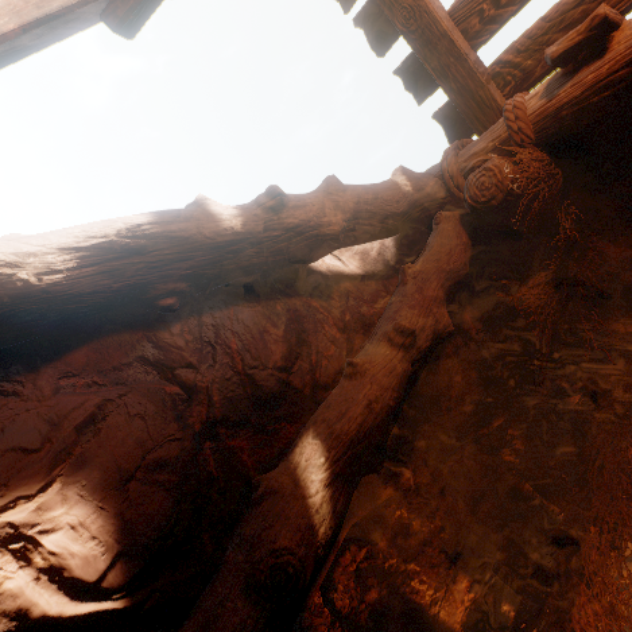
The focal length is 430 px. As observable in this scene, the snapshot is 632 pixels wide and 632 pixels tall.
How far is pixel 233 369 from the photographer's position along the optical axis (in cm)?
220

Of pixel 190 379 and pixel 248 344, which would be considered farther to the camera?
pixel 248 344

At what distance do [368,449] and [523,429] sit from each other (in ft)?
6.53

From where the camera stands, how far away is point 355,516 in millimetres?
2564

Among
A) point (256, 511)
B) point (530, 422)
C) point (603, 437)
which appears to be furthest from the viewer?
point (530, 422)

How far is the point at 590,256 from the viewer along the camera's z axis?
2638 mm

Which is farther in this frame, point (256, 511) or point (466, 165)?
point (466, 165)

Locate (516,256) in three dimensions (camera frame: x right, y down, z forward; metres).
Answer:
(1.66, -0.48, 3.46)

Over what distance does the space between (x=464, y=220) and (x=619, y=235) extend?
1.10 meters

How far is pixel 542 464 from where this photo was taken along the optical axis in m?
3.06

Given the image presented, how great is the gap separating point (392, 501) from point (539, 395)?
1758 millimetres

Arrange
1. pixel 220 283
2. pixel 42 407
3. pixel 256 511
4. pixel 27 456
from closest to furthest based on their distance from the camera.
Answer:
pixel 27 456 → pixel 42 407 → pixel 256 511 → pixel 220 283

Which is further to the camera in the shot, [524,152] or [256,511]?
[524,152]

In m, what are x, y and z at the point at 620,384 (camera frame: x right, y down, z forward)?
(2.35, 0.53, 3.16)

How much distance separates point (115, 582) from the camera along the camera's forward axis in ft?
5.51

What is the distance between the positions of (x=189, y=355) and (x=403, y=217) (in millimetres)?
1771

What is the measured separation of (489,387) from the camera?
319cm

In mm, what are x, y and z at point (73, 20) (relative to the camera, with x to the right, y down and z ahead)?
(-1234, -1507, 2342)

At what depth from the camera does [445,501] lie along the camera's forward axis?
2.91 meters

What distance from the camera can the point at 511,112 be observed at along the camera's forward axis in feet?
8.97

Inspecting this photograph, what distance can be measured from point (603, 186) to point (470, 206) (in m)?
0.91

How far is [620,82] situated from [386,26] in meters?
1.75

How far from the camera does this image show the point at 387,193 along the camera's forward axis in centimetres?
294
